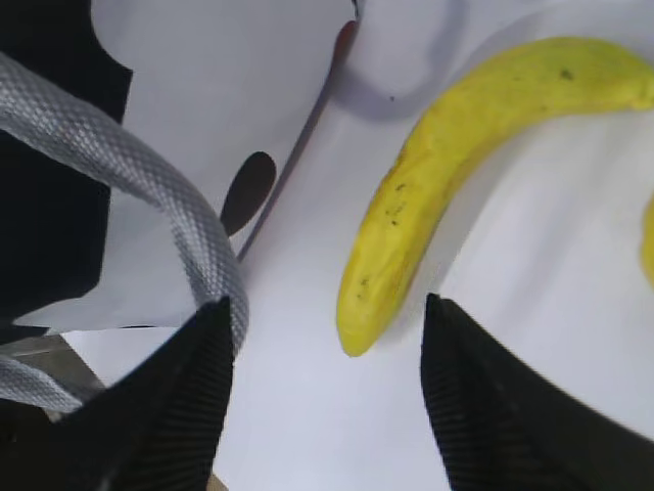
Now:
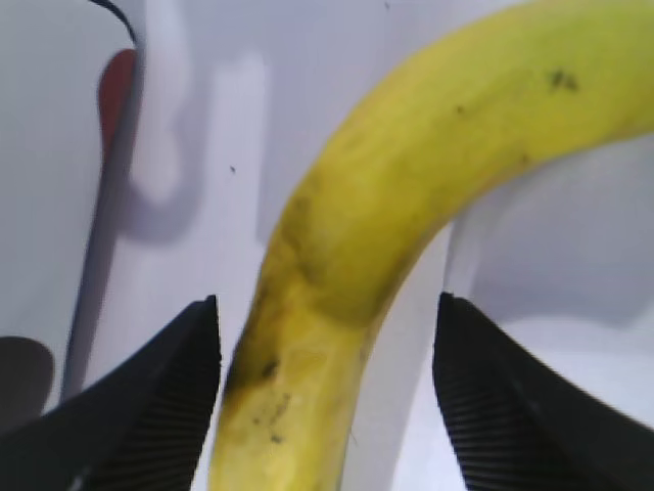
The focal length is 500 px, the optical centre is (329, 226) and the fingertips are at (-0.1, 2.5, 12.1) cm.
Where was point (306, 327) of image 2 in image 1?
[420, 173]
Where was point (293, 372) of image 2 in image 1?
[410, 192]
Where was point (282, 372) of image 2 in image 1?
[405, 191]
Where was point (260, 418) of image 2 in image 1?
[389, 211]
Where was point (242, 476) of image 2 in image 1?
[374, 239]
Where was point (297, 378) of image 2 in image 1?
[412, 195]
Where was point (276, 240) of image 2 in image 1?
[414, 132]
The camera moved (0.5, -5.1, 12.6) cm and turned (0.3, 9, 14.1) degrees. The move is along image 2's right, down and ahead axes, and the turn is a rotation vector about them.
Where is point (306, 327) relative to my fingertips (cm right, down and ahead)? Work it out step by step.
Same point in image 1: (420, 173)
Lens distortion: small
With the camera's turn undone = (420, 173) rotated by (-0.3, -9, -14.1) degrees = (326, 166)
Parallax in y = 166 − 327 = -161 px
Pixels from centre = 166 − 226 = -60 px
Depth = (focal length × move down − pixels from centre × move ahead) ÷ parallax = (500 × (-5.1) − (-60) × 12.6) ÷ (-161) = (-2550 − (-756)) ÷ (-161) = -1794 ÷ (-161) = 11.1 cm
Right of the camera = (x − centre x) × depth ÷ focal length = (306 − 329) × 11.1 ÷ 500 = -0.5 cm
Down from the camera = (y − centre y) × depth ÷ focal length = (327 − 226) × 11.1 ÷ 500 = 2.2 cm
Offset = (right, down, depth) − fingertips = (-0.5, 2.2, 11.1) − (-0.1, 2.5, 12.1) = (-0.4, -0.3, -1.0) cm
Would the fingertips close on that exact spot? yes
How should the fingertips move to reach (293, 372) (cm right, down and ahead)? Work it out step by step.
Same point in image 1: (410, 192)
Lens distortion: small
With the camera's turn undone = (410, 192) rotated by (-0.3, -9, -14.1) degrees = (321, 186)
Parallax in y = 186 − 372 = -186 px
Pixels from centre = 186 − 226 = -40 px
Depth = (focal length × move down − pixels from centre × move ahead) ÷ parallax = (500 × (-5.1) − (-40) × 12.6) ÷ (-186) = (-2550 − (-504)) ÷ (-186) = -2046 ÷ (-186) = 11.0 cm
Right of the camera = (x − centre x) × depth ÷ focal length = (293 − 329) × 11.0 ÷ 500 = -0.8 cm
Down from the camera = (y − centre y) × depth ÷ focal length = (372 − 226) × 11.0 ÷ 500 = 3.2 cm
Offset = (right, down, depth) − fingertips = (-0.8, 3.2, 11.0) − (-0.1, 2.5, 12.1) = (-0.7, 0.7, -1.1) cm
Would the fingertips close on that exact spot? yes
